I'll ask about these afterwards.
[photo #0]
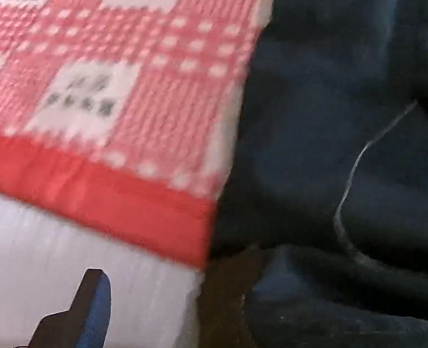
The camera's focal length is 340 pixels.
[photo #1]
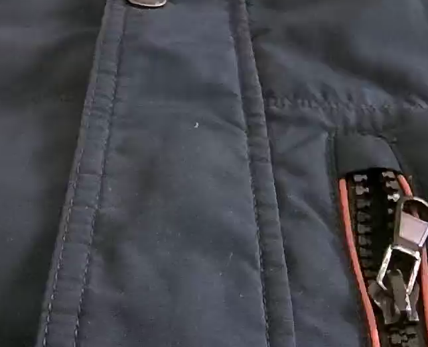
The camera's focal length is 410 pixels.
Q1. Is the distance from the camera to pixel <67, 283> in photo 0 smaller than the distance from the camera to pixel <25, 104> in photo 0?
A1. yep

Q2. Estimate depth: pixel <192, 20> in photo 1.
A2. 16.1 centimetres

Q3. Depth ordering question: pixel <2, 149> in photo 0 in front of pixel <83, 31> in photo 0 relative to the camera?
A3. yep

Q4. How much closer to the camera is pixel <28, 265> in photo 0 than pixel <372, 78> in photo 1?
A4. 4.9 centimetres

